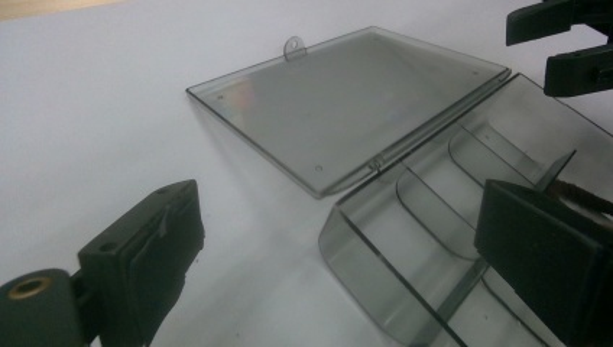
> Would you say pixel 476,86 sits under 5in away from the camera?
no
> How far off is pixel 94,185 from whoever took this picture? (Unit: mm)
Close to 155mm.
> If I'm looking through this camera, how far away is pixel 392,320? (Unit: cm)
The depth is 13.0cm.
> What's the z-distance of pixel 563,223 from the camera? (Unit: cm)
It's about 6.2cm away.
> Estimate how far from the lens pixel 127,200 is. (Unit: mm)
Maybe 154mm.
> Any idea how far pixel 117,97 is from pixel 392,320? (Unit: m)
Looks like 0.193m.
